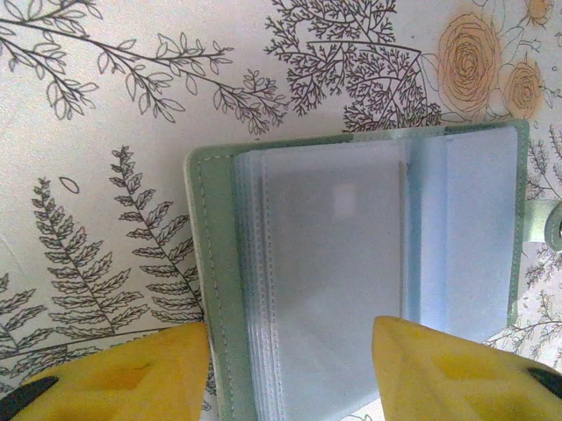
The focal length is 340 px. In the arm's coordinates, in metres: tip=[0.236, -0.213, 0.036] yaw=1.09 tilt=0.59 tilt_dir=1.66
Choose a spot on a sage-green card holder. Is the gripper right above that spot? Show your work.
Sage-green card holder: pixel (325, 234)
Going straight down, the gripper lands at: (273, 320)
Error right in the picture: about 0.017 m
Error up in the picture: about 0.025 m
Picture right, in the arm's axes = (cos(yaw), sin(yaw)) = (cos(1.09), sin(1.09)) = (0.462, 0.887)
Picture up, in the arm's axes = (-sin(yaw), cos(yaw)) = (-0.887, 0.462)
Move = error right * picture right + error up * picture up = 0.017 * (0.462, 0.887) + 0.025 * (-0.887, 0.462) = (-0.014, 0.027) m
Target = tip + move = (0.236, -0.213) + (-0.014, 0.027) = (0.222, -0.186) m
Length of the move = sqrt((-0.014)^2 + 0.027^2) = 0.030 m
Lined up (within 0.02 m)? 0.030 >= 0.02, so no
